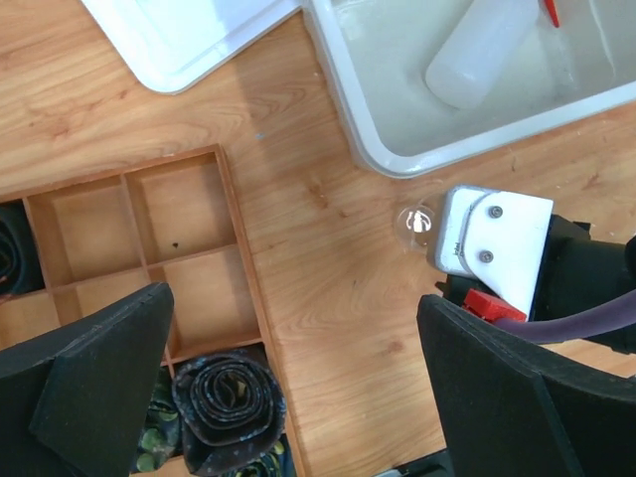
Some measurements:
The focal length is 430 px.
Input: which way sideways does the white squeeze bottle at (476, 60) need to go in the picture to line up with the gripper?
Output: left
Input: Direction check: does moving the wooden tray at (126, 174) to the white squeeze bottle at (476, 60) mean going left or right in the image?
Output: right
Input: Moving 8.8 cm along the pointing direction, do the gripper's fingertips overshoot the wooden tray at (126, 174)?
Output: No.
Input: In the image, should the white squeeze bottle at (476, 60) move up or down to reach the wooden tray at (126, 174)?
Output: down
